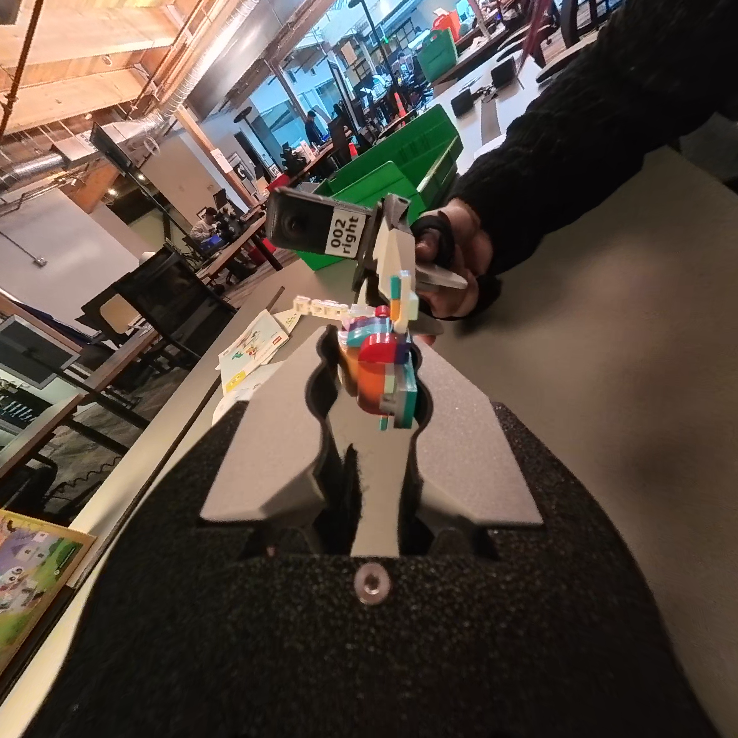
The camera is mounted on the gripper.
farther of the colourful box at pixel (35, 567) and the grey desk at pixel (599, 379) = colourful box
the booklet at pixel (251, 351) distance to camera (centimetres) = 50.6
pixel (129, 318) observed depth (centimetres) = 229.8
